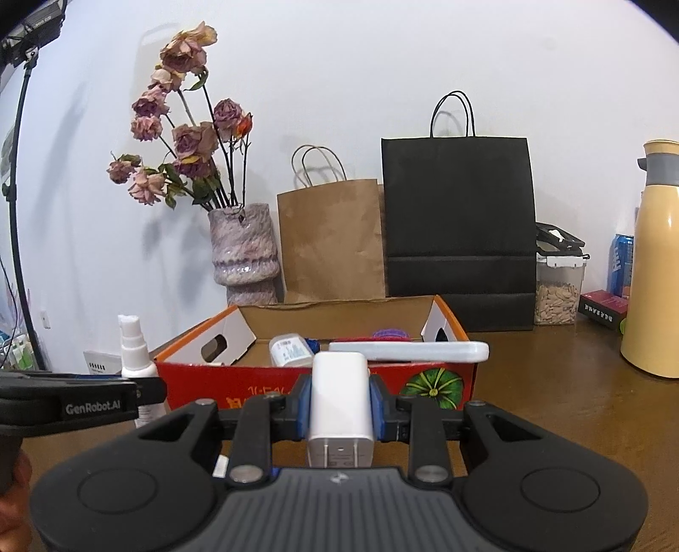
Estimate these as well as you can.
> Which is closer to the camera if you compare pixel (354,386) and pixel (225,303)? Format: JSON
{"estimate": "pixel (354,386)"}
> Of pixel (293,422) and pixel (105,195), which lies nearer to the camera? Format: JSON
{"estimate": "pixel (293,422)"}
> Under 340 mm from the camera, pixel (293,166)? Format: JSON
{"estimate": false}
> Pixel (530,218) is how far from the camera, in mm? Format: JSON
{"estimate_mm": 429}
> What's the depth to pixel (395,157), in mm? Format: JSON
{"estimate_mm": 467}
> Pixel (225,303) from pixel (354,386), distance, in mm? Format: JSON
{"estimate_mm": 686}
